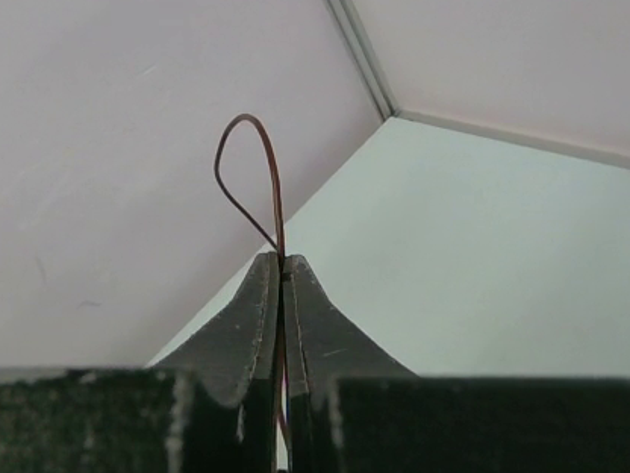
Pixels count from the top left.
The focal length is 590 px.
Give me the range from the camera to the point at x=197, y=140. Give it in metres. Roughly 0.889m.
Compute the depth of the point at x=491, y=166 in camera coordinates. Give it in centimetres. About 87.0cm.
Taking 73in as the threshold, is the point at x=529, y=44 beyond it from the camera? no
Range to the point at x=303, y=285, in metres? Estimated at 0.119m.
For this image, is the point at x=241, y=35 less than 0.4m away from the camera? no
